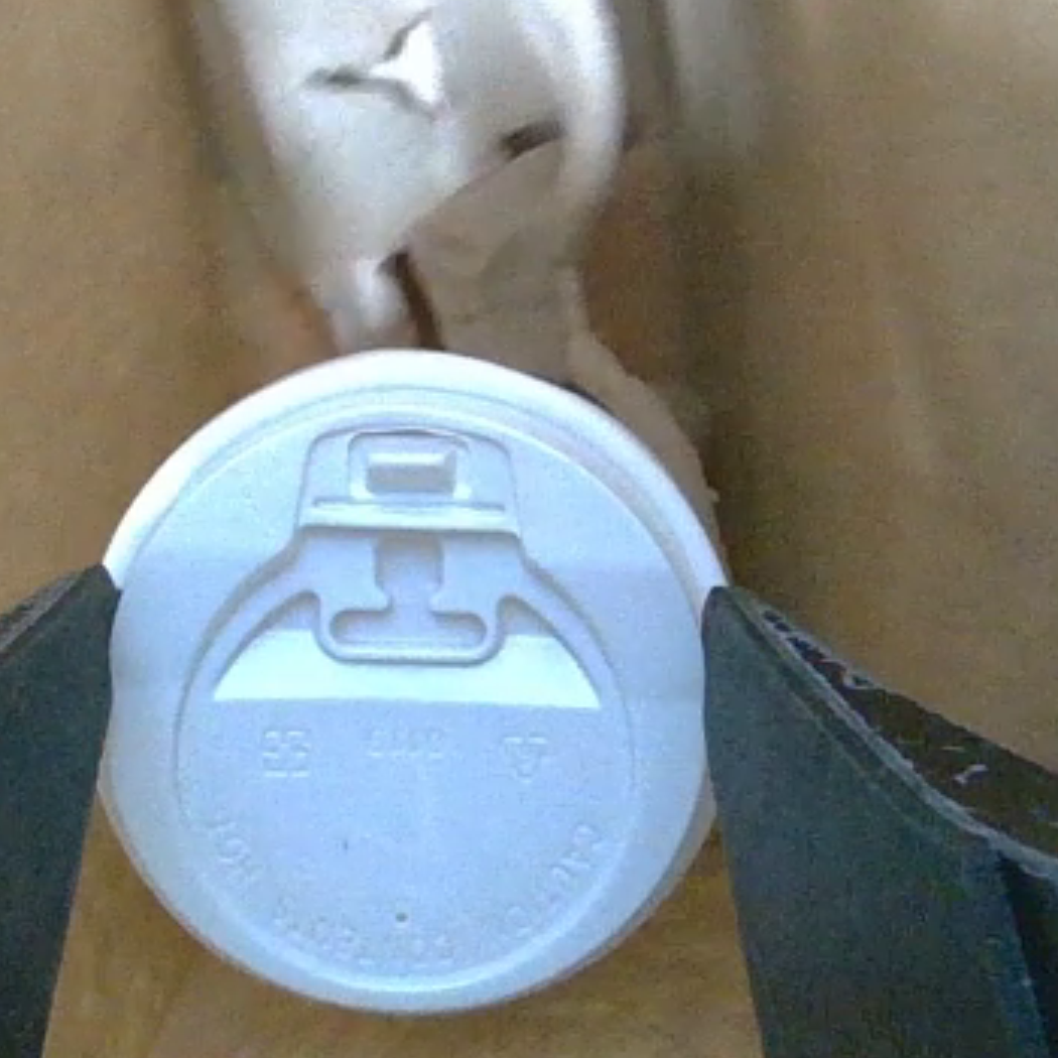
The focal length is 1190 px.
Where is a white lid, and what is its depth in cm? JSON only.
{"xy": [403, 751], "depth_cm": 14.8}
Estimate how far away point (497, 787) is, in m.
0.149
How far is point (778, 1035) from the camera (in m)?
0.115
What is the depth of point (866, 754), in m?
0.093
